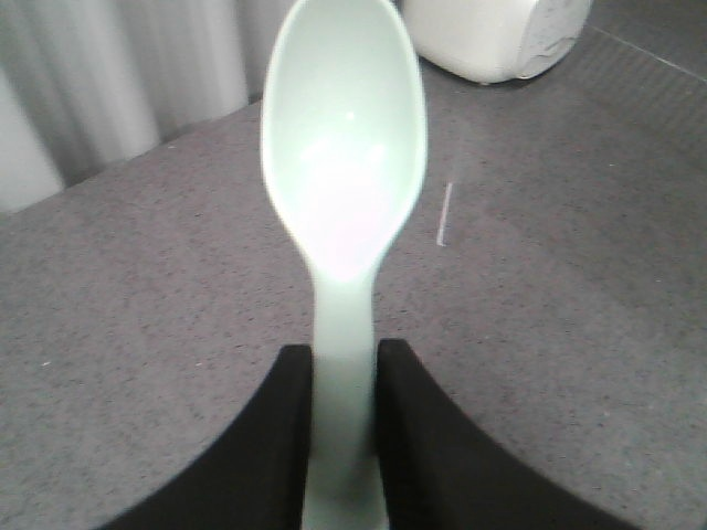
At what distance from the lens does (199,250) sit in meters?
0.572

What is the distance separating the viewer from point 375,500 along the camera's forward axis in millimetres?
116

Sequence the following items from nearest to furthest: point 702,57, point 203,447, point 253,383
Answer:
point 203,447
point 253,383
point 702,57

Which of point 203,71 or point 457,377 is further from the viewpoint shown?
point 203,71

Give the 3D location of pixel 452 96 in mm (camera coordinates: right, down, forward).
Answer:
(151, -196, 731)

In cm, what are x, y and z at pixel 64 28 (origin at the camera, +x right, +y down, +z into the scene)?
(-27.5, -21.6, 55.3)

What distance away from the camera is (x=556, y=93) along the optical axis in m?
0.731

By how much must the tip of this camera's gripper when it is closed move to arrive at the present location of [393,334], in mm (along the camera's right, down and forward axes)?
(50, 53, 381)

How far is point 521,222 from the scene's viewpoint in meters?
0.587

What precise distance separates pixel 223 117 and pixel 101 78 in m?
0.163

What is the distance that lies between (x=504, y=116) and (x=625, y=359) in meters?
0.346

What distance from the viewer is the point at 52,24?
0.550 metres

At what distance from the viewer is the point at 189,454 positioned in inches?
17.32

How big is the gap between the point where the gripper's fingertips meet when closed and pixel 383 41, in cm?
8.2

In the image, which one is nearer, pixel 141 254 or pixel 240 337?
pixel 240 337

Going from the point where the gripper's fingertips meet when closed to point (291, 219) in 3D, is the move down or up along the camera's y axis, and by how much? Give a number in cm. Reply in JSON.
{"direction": "up", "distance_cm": 3.6}

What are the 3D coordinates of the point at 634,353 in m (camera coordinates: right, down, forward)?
(0.261, 0.098, 0.487)

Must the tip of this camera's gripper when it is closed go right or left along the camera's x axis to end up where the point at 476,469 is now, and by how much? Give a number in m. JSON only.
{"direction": "right", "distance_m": 0.018}

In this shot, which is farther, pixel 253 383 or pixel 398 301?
pixel 398 301

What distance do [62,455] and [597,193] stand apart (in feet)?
1.906

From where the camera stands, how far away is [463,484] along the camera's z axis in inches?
2.66

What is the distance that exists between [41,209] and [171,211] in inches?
5.78

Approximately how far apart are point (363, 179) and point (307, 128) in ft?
0.065

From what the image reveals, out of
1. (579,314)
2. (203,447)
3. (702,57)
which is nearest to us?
(203,447)

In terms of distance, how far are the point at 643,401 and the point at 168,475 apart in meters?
0.391

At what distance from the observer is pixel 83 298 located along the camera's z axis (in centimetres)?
53.7

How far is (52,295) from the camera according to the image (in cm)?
54.1
